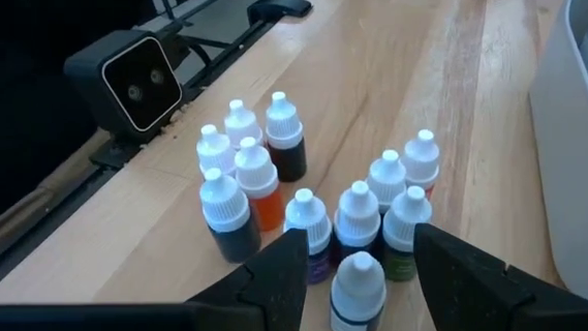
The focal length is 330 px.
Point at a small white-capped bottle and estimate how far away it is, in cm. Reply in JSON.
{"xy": [357, 284], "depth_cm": 9.8}
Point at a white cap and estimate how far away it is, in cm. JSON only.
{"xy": [306, 217], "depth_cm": 11.3}
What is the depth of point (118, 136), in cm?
19.5
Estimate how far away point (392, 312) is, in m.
0.13
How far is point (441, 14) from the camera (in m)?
0.32
